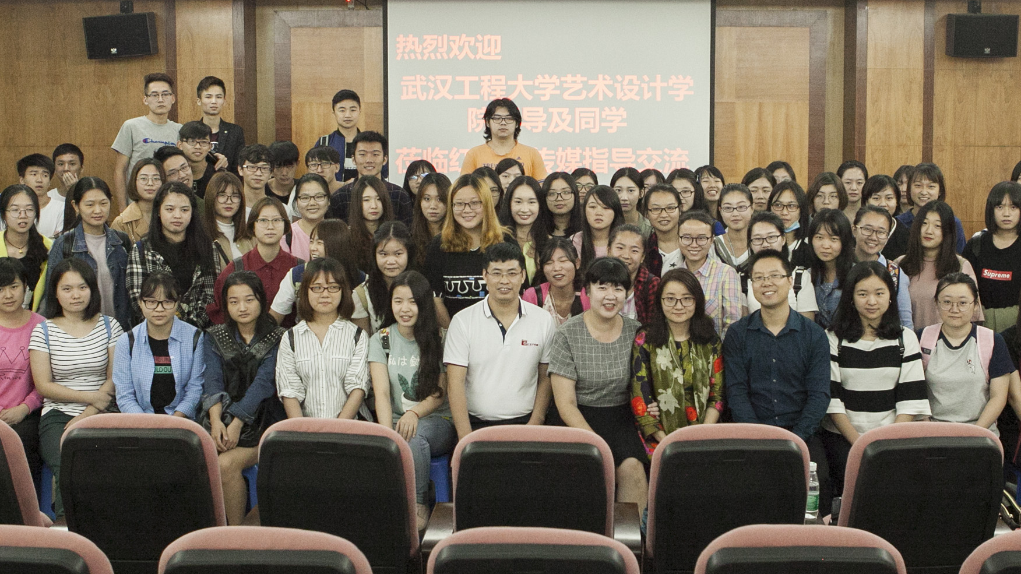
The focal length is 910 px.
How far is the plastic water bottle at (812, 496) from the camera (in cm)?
312.3
